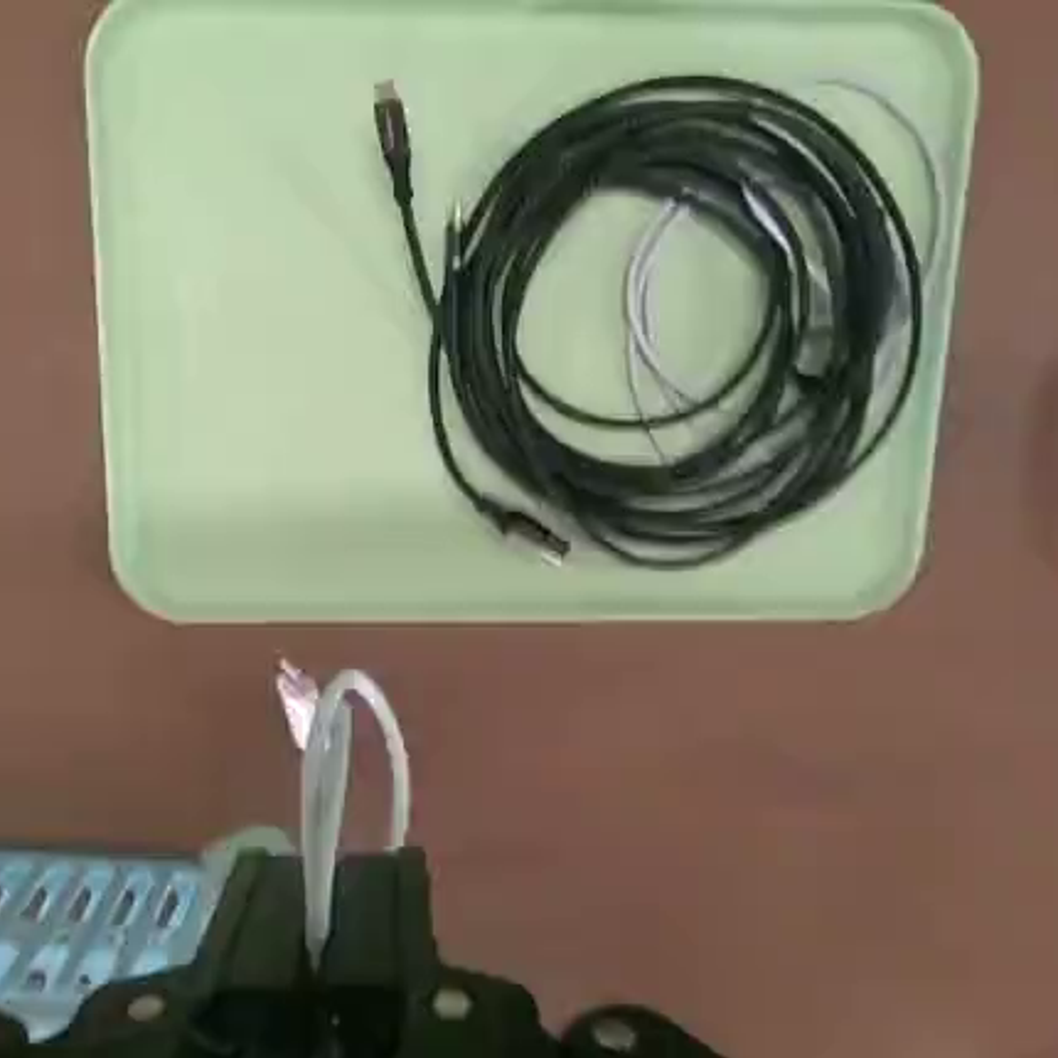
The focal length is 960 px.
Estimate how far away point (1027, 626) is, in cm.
46.7
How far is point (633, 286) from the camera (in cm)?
42.2
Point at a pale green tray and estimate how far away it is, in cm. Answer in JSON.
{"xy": [276, 485], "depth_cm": 43.5}
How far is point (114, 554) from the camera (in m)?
0.435
